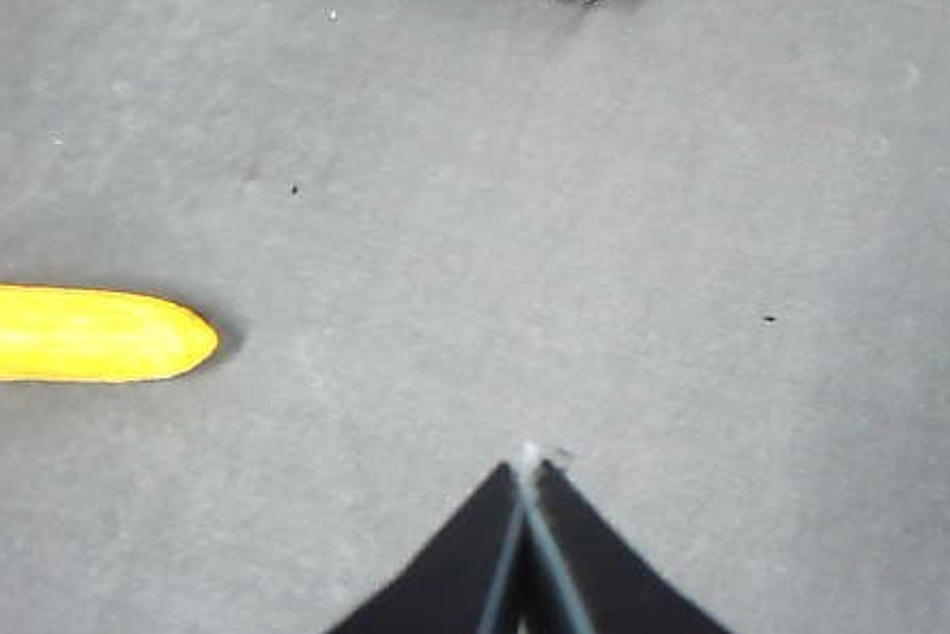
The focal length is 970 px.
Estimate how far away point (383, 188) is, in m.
0.502
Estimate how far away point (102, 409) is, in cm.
44.7
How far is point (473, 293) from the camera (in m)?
0.478
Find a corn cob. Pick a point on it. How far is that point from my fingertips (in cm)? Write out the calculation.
Where the fingertips would meet: pixel (528, 484), depth ~ 13.4 cm
Corn cob: pixel (54, 334), depth ~ 42.1 cm
Forward = object depth - fingertip depth = 42.1 - 13.4 = 28.7 cm
Right of the fingertips ~ -20.5 cm
Down from the fingertips ~ -1.0 cm
Distance = sqrt(forward**2 + right**2 + down**2) = sqrt(28.7**2 + (-20.5)**2 + (-1.0)**2) = 35.3 cm
